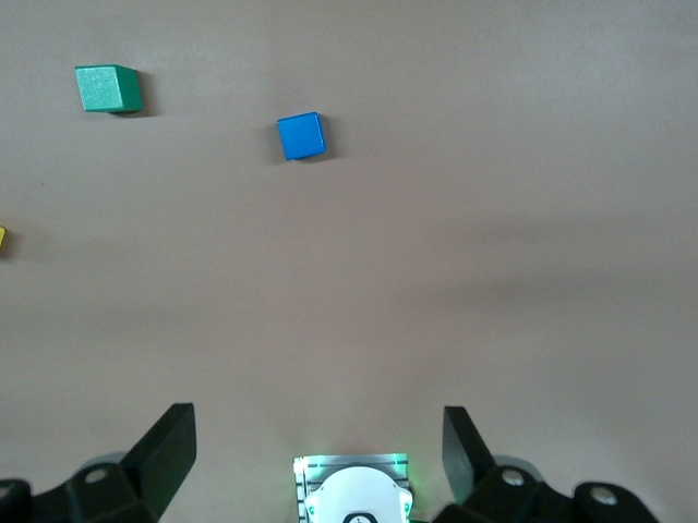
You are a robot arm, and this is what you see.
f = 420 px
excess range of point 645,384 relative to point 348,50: 6.1 in
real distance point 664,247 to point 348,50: 21.0 in
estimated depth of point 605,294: 25.1 in
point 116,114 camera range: 21.6 in
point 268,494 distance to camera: 29.3 in
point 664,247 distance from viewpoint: 24.2 in
